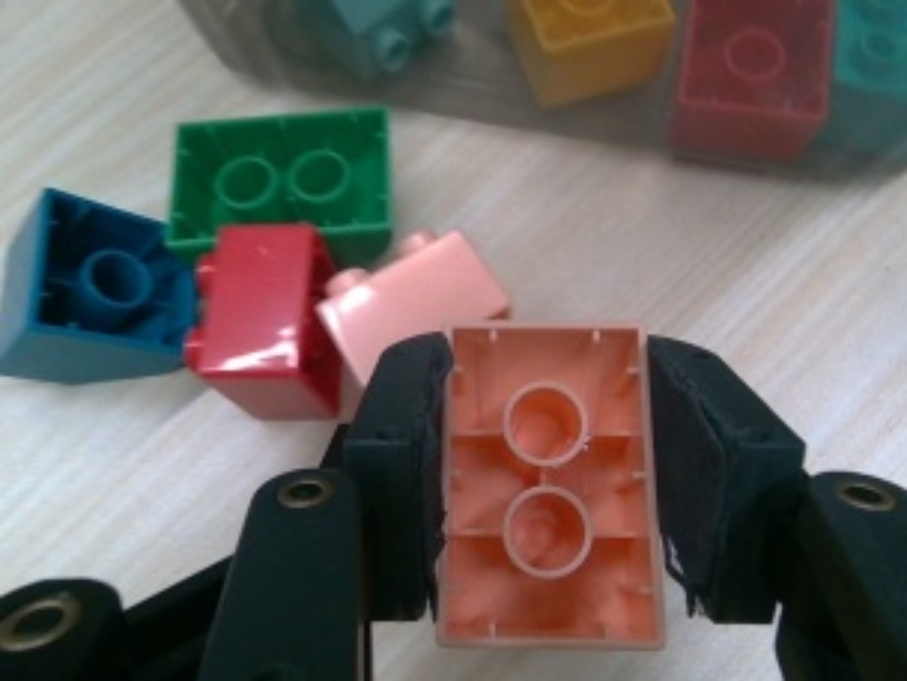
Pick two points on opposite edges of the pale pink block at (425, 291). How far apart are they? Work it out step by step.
Real size ≈ 3.1 cm
Edge pixels: (331, 339), (480, 264)
Apparent size = √((480 − 331)² + (339 − 264)²) = 167 px
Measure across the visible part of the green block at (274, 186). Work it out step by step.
Real size ≈ 4.7 cm
Edge pixels: (171, 186), (389, 186)
Apparent size = 389 − 171 = 218 px
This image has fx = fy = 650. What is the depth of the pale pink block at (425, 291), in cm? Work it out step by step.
Depth = focal length × real size / apparent size = 650 × 3.1 / 167 = 12.1 cm
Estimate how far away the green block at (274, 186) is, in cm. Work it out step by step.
Depth = focal length × real size / apparent size = 650 × 4.7 / 218 = 14.0 cm
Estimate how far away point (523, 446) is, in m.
0.095
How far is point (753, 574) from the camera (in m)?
0.077
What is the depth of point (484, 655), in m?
0.130
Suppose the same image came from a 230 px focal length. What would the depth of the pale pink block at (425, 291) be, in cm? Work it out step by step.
Depth = focal length × real size / apparent size = 230 × 3.1 / 167 = 4.3 cm
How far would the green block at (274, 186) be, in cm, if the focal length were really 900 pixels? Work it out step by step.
Depth = focal length × real size / apparent size = 900 × 4.7 / 218 = 19.4 cm
